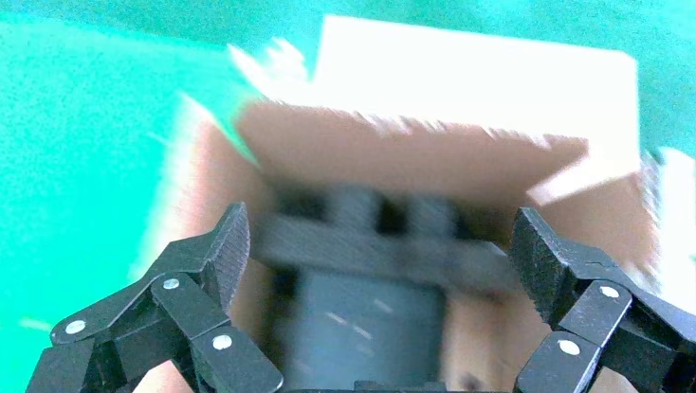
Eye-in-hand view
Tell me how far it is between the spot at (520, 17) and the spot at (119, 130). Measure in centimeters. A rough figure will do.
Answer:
52cm
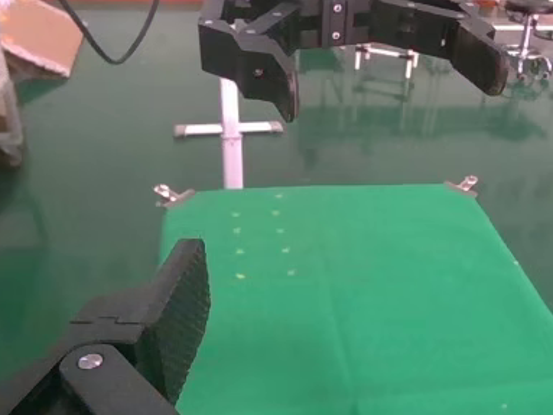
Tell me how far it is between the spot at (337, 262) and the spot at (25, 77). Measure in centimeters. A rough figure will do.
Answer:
257cm
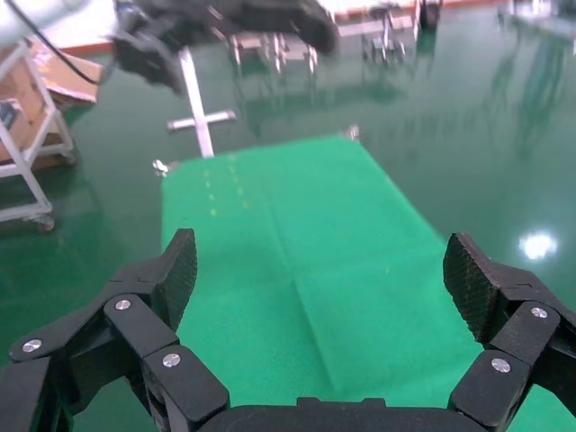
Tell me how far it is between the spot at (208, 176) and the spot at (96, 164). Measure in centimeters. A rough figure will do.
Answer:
127cm
